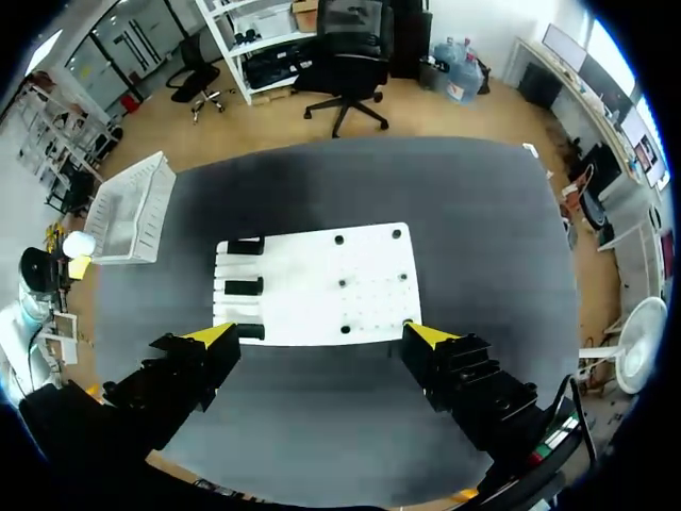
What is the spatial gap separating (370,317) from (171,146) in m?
2.379

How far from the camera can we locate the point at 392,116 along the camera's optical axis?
1.349 meters

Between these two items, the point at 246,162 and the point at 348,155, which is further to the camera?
the point at 246,162

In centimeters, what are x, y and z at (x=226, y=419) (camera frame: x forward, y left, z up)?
(25.3, 16.2, -27.4)

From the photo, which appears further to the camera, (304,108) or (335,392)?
(304,108)

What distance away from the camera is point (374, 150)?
0.366m

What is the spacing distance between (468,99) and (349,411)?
81.88 inches

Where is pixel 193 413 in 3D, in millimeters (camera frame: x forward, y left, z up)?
(258, 234, -288)

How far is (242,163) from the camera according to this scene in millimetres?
401

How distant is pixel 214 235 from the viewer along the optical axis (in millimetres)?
356

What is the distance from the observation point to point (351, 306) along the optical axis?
285mm

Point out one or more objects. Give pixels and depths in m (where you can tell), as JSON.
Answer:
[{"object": "board", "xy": [320, 281], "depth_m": 0.300}, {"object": "box", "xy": [129, 208]}]

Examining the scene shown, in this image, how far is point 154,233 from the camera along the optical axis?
362 millimetres

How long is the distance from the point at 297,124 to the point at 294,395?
5.351 feet

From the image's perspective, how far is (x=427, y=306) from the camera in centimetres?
27.5

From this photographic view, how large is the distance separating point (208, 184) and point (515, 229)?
58.3 centimetres

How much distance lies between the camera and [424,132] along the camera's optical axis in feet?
4.198

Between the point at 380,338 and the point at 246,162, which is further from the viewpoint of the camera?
the point at 246,162
